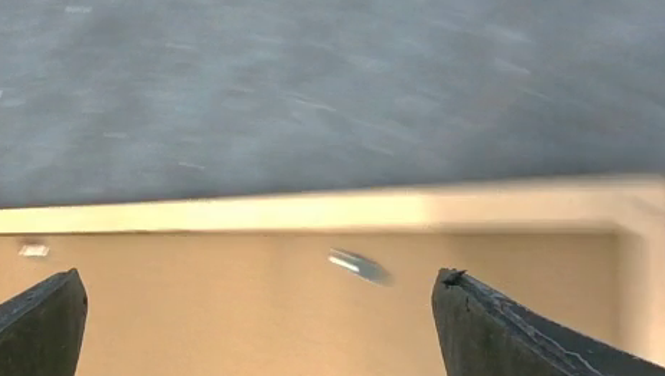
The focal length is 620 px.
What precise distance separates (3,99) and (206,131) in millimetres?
188

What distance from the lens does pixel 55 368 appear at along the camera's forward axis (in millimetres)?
121

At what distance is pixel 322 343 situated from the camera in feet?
0.910

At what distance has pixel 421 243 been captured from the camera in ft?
0.870

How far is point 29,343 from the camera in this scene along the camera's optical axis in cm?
10.8

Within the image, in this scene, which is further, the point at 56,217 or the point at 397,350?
the point at 56,217

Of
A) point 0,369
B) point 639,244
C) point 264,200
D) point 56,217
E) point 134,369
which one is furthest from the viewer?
point 56,217

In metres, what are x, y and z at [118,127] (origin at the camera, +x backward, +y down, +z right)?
(-0.360, -0.036, -0.128)

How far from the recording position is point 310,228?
28.5 cm

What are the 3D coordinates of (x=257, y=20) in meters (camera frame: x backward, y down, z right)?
(-0.325, -0.087, -0.040)

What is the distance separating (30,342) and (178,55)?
0.859 feet

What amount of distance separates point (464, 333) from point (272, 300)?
0.171 metres

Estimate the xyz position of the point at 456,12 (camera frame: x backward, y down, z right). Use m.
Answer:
(-0.278, -0.075, 0.052)

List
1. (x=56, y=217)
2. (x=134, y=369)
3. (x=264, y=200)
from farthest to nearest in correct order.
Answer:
(x=56, y=217) → (x=134, y=369) → (x=264, y=200)

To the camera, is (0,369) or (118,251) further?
(118,251)

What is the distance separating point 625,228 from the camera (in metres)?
0.232

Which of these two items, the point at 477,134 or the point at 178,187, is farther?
the point at 178,187

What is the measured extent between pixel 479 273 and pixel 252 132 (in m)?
0.132

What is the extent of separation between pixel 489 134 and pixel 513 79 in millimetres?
24

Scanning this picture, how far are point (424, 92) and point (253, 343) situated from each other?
0.139 meters

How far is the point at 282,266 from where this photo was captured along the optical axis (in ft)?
0.958

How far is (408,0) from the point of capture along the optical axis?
28.9 centimetres

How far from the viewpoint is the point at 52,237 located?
1.199 ft
